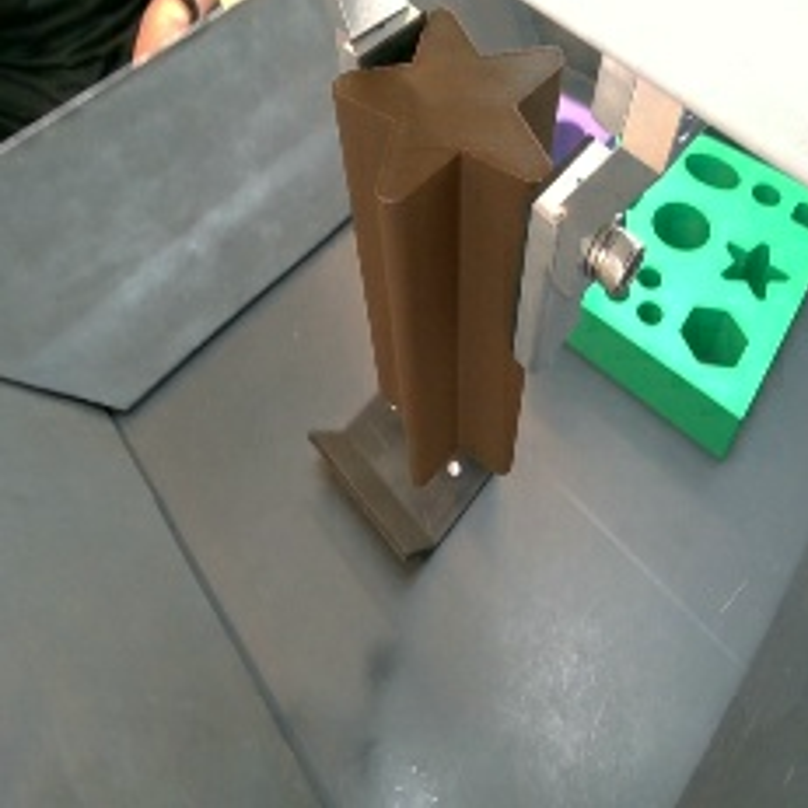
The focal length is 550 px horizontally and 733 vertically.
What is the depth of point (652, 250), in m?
0.501
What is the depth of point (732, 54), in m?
0.065
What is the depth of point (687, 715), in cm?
36.7
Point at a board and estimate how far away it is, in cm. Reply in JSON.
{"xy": [704, 295], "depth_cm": 47.0}
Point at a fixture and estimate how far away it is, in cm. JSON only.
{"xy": [397, 484], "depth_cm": 46.1}
